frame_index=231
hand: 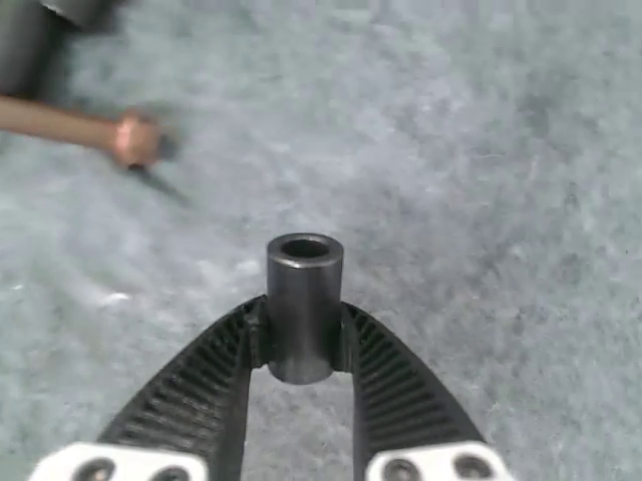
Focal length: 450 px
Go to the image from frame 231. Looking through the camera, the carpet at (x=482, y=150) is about 16.7 cm away.
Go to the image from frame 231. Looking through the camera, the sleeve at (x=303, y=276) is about 10.9 cm away.
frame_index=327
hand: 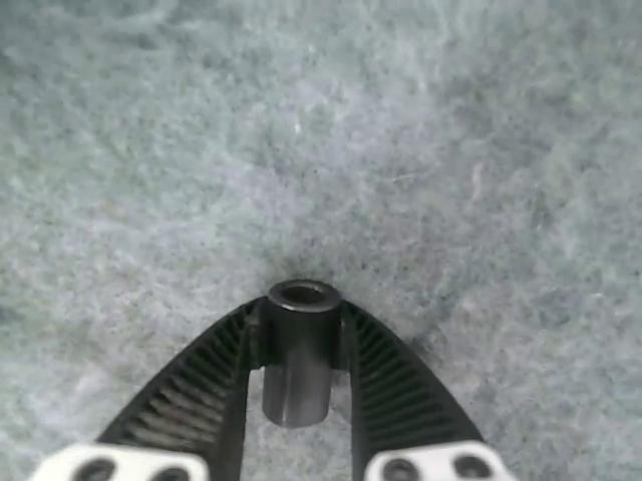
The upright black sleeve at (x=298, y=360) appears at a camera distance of 11.1 cm.
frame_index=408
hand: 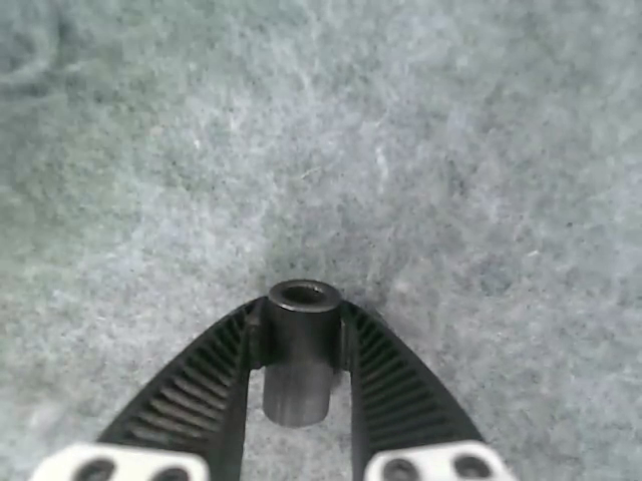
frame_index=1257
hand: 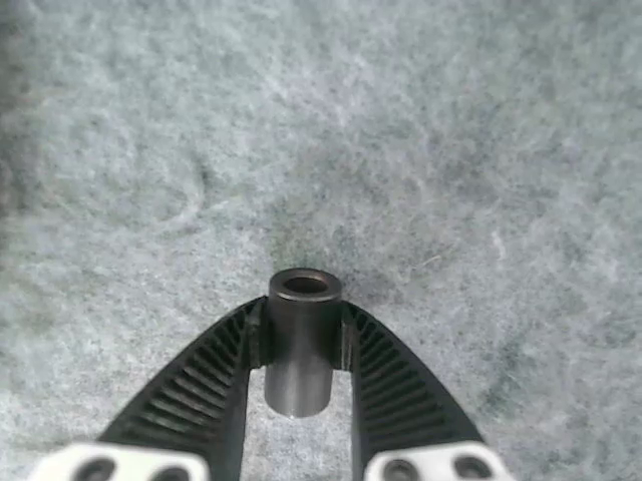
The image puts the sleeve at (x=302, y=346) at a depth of 11.2 cm.
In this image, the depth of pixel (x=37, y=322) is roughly 13.5 cm.
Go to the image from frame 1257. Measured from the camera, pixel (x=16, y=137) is 12.0 cm away.
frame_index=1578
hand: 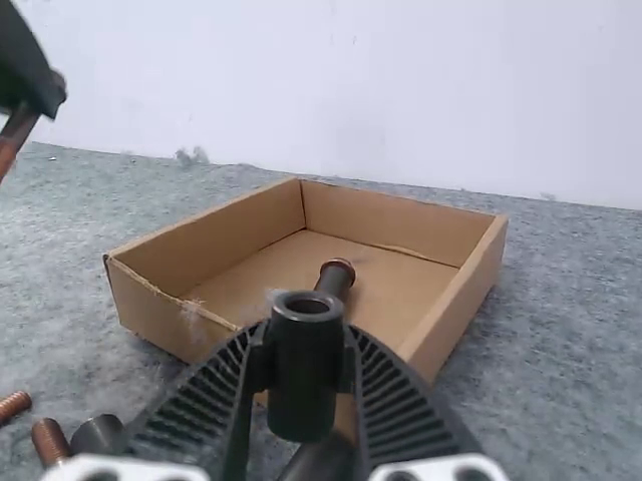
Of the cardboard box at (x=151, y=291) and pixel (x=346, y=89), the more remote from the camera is pixel (x=346, y=89).
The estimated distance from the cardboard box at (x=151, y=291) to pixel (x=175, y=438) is 12.3 cm.
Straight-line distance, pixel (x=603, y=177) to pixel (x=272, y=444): 31.6 cm.
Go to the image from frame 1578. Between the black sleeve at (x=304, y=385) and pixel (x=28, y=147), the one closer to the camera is the black sleeve at (x=304, y=385).
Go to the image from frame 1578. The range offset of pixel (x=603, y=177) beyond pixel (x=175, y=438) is 26.8 cm.
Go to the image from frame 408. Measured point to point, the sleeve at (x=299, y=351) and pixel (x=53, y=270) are 6.8 cm apart.
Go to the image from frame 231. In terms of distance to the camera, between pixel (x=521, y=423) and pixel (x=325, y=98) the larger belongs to pixel (x=521, y=423).
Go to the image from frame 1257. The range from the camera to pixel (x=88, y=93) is 11.7 cm.
